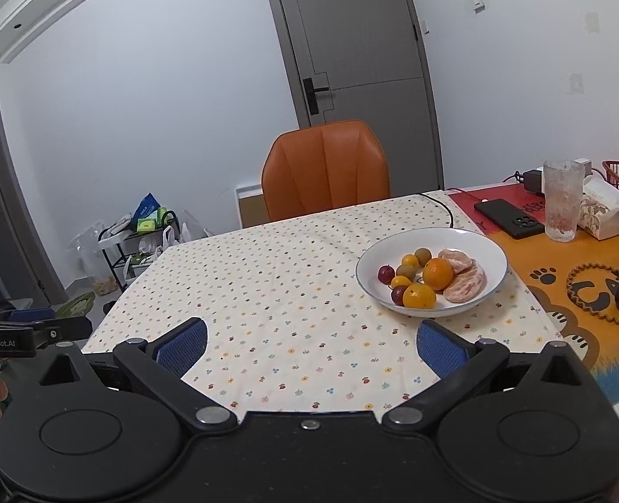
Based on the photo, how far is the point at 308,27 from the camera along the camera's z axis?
5.416ft

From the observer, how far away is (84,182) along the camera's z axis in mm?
2081

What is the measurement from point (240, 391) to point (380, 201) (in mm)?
557

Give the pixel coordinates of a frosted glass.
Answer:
[562, 208]

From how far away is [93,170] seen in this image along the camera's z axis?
2.046m

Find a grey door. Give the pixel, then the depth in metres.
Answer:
(358,41), 1.687 metres

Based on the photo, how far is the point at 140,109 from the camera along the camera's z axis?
1.868 metres

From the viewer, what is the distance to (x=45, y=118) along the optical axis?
1.824m

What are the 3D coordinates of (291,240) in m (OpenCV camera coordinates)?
(-0.036, -0.021, 0.662)

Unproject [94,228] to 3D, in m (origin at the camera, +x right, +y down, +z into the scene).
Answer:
(-1.725, -0.176, 2.223)

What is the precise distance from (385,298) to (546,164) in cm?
33.9

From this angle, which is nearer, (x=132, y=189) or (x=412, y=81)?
(x=412, y=81)

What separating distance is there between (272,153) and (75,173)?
75.18 inches

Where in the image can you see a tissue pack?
(602, 212)

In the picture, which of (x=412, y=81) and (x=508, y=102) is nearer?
(x=508, y=102)

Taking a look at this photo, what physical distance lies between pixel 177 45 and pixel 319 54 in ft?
3.051

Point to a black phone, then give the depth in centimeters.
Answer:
[510, 218], 51.5 centimeters

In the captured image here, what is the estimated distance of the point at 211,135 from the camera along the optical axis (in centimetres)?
197.2

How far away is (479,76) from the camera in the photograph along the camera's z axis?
3.756 ft

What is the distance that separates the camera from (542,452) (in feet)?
0.125

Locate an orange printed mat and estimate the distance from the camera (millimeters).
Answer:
(565, 269), 367 millimeters

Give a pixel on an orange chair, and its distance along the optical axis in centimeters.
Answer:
[325,170], 121.9 centimeters

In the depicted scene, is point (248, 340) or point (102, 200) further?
point (102, 200)
